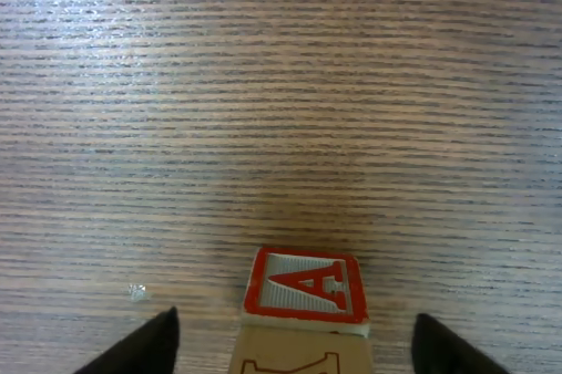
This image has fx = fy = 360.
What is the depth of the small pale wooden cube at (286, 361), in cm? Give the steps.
True span ~ 2.9 cm
Endpoints: (232, 361), (371, 361)
Span in pixels = 371 - 232 = 139 px
Distance from the camera = focal length * true span / span in pixels = 360 * 2.9 / 139 = 7.5 cm
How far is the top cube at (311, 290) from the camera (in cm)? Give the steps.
True span ~ 2.9 cm
Endpoints: (248, 284), (364, 296)
Span in pixels = sqrt((364 - 248)**2 + (296 - 284)**2) = 117 px
Distance from the camera = focal length * true span / span in pixels = 360 * 2.9 / 117 = 8.9 cm
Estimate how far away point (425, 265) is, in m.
0.110
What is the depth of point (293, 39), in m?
0.086
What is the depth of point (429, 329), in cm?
8.3
